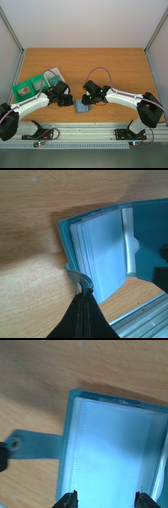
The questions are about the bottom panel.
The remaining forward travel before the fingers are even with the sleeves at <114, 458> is 1.9 in.
